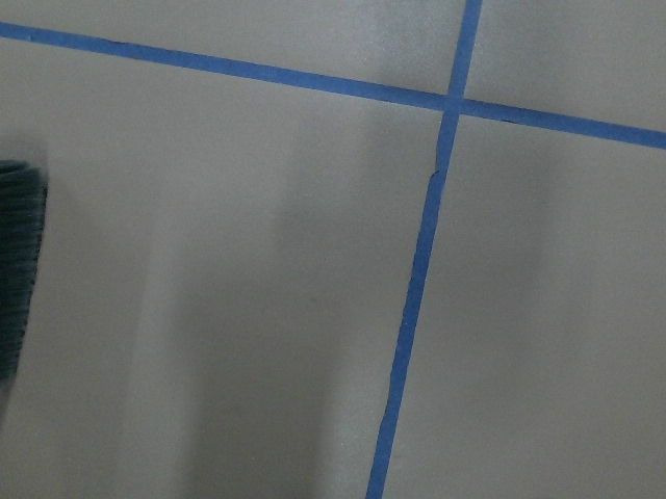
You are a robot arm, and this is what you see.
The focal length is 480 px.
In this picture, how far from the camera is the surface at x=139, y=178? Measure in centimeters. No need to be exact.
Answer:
32cm
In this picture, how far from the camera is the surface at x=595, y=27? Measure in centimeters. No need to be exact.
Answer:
30cm
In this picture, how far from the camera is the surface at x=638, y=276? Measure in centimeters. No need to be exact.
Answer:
29cm
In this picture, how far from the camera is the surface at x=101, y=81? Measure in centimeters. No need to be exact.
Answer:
32cm
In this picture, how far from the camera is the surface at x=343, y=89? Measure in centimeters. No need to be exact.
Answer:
31cm
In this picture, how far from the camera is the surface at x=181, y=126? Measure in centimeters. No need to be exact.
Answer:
32cm
